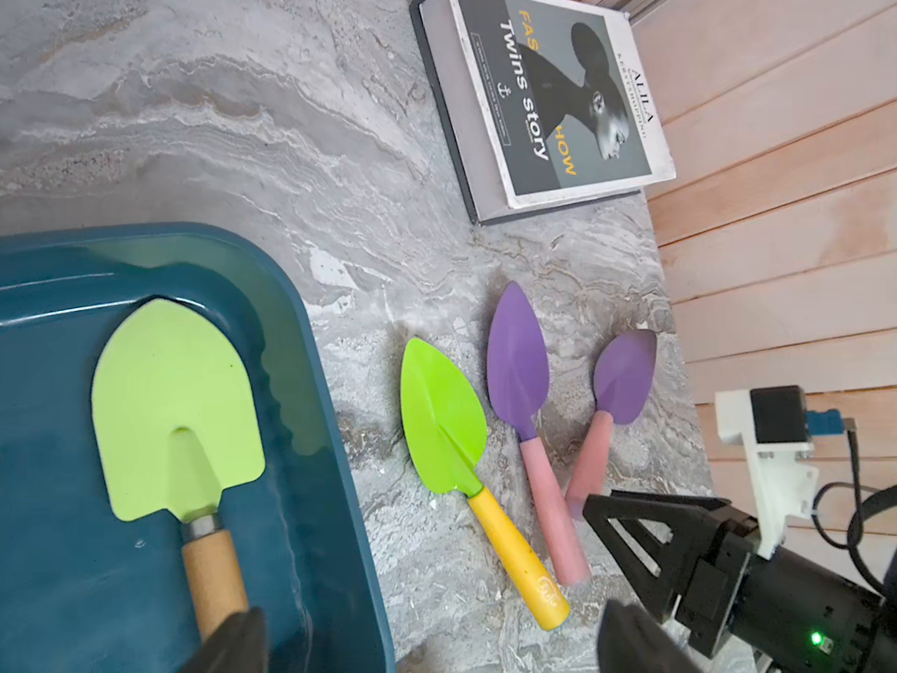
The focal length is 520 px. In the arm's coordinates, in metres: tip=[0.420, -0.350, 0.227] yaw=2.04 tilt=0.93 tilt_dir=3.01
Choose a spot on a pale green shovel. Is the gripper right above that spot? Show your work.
Pale green shovel: pixel (177, 411)
Where the gripper would land: (187, 534)
Gap right in the picture: about -0.009 m
Gap up in the picture: about 0.055 m
Picture right, in the arm's axes = (cos(yaw), sin(yaw)) = (cos(2.04), sin(2.04)) = (-0.452, 0.892)
Picture up, in the arm's axes = (-sin(yaw), cos(yaw)) = (-0.892, -0.452)
Move = gap right * picture right + gap up * picture up = -0.009 * (-0.452, 0.892) + 0.055 * (-0.892, -0.452) = (-0.045, -0.033) m
Target = tip + move = (0.420, -0.350) + (-0.045, -0.033) = (0.375, -0.383) m
Distance to move = sqrt((-0.045)^2 + (-0.033)^2) = 0.056 m
Lined up (within 0.02 m)? 0.056 >= 0.02, so no
